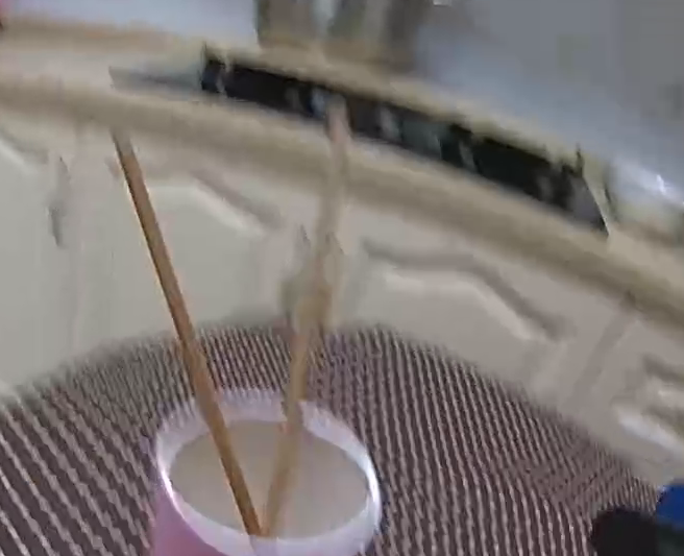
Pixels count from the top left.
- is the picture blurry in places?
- yes, parts of it are blurry.
- Please estimate how far the point at (53,300) lies from the point at (115,452). [centimetres]
- 79.1 centimetres
- Along the viewing direction, how far away is the point at (115,452) in centimetres?
- 34.9 centimetres
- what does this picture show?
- a pink and white cup with two thin wooden sticks in it, on a patterned surface in what looks like a kitchen.
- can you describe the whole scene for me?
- in the foreground, a pink and white cup holding two thin wooden sticks stands on a brown and white striped-looking woven surface. behind it are cream cabinets under a light brown counter, with a long dark panel on top. part of a blue and black object shows in the bottom right corner.
- Report the depth value at the brown patterned table mat at pixel (502,444). [centimetres]
- 45.9 centimetres
- Compute the depth of the point at (53,300) in camera coordinates. [centimetres]
- 104.6 centimetres
